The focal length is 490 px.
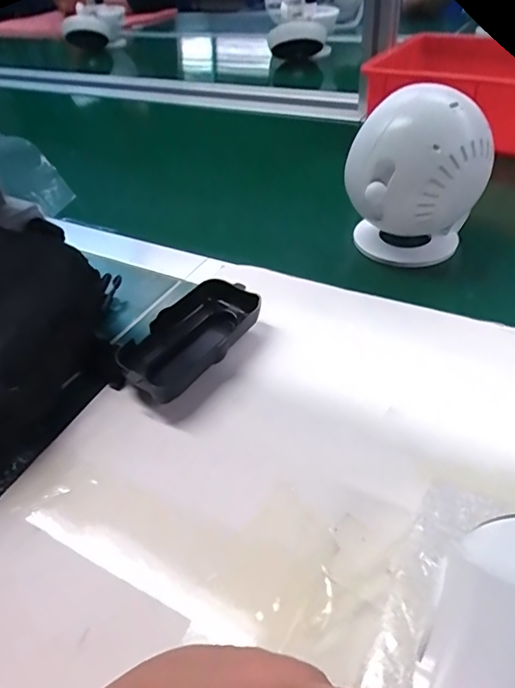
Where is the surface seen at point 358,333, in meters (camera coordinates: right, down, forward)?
(0.076, -0.008, 0.365)

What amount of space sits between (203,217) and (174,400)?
3.939 feet

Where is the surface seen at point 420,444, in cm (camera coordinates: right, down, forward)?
(9.4, 5.8, 28.1)

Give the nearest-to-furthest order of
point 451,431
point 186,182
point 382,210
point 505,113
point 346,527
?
point 346,527 → point 451,431 → point 382,210 → point 505,113 → point 186,182

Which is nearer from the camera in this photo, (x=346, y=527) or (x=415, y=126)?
(x=346, y=527)

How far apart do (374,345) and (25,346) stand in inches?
9.29

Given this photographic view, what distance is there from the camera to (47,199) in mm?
455

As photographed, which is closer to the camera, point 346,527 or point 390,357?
point 346,527

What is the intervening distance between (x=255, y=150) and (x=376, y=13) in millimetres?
606

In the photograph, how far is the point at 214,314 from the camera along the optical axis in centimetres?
37.5

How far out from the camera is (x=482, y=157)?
0.37 metres

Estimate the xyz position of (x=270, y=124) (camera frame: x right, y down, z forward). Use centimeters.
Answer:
(3.0, -50.2, 111.6)

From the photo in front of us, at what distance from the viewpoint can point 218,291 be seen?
37.3 cm

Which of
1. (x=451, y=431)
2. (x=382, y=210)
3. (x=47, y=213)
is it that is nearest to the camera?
(x=451, y=431)

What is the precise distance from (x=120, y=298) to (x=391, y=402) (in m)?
0.24

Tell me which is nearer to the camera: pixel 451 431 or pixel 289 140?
pixel 451 431

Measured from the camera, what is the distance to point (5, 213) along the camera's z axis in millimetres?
423

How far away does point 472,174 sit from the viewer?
0.37 metres

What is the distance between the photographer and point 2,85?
2.793 feet

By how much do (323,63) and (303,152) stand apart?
0.29 metres

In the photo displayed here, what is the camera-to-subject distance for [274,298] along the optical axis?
39.9 centimetres

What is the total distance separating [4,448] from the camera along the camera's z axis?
286 mm

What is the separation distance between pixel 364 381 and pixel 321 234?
128.4cm
